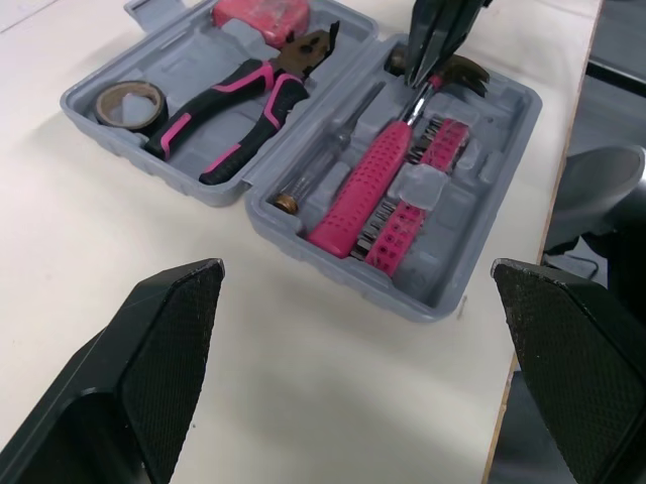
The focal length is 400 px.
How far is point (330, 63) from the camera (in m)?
0.275
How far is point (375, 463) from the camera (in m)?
0.163
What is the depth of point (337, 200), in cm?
21.7
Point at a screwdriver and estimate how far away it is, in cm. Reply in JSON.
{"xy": [310, 175], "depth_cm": 22.7}
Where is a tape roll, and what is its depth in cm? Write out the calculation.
Pixel: (111, 98)
Opposite edges: (98, 96), (167, 114)
Size in pixels = sqrt((167 - 98)^2 + (114 - 96)^2) = 71 px
Actual size ≈ 4.2 cm
Depth = focal length * actual size / size in pixels = 400 * 4.2 / 71 = 23.7 cm
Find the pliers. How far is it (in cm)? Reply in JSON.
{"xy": [281, 75], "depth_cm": 25.5}
